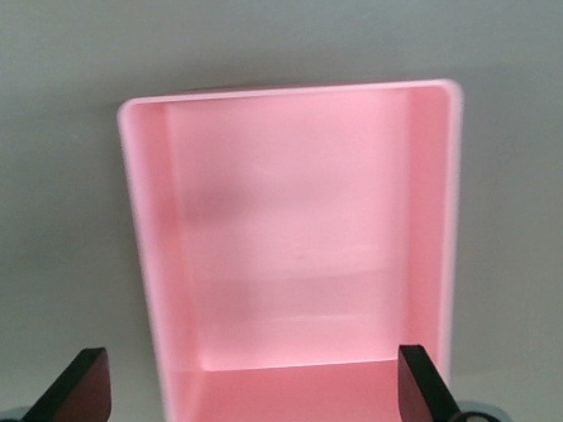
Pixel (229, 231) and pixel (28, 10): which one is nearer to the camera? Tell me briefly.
Going with pixel (28, 10).
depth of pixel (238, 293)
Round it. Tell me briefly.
Roughly 51 cm.
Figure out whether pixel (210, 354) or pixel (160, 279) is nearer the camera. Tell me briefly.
Pixel (160, 279) sits closer.
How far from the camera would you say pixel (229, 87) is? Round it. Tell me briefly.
Estimated at 43 cm.
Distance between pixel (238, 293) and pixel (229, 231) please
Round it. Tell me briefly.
About 7 cm apart.
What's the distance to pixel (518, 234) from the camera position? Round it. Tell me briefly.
About 49 cm.
